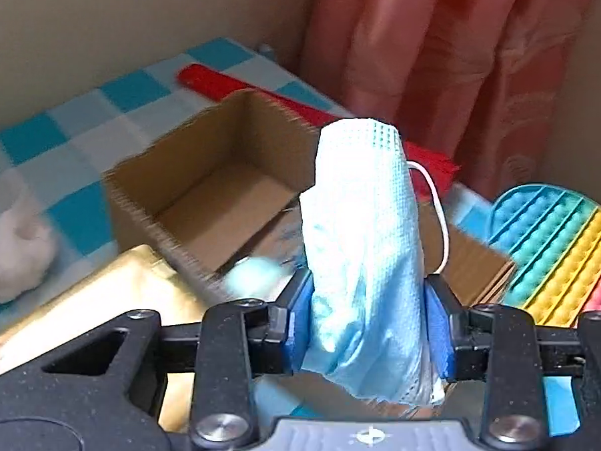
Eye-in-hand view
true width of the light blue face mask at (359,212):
3 cm.
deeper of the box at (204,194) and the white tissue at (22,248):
The box.
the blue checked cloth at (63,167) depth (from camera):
34 cm.
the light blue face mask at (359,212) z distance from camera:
13 cm.
